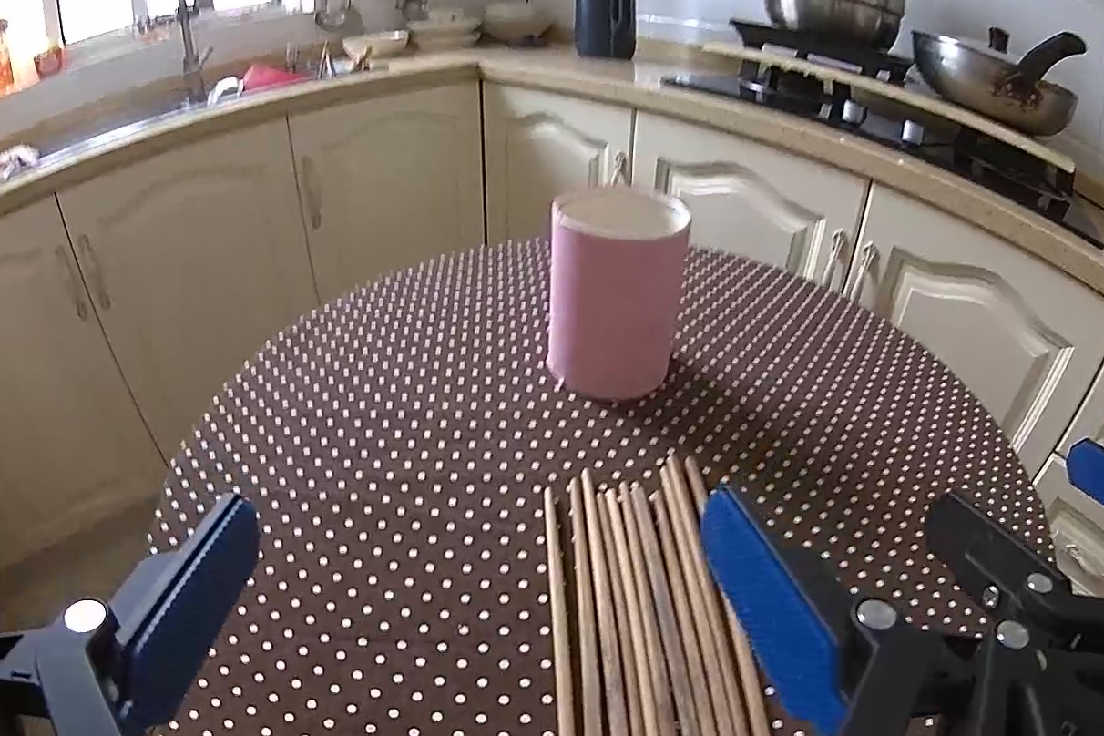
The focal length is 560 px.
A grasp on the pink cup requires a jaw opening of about 0.078 meters.
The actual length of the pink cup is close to 0.138 meters.
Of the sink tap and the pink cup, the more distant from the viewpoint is the sink tap.
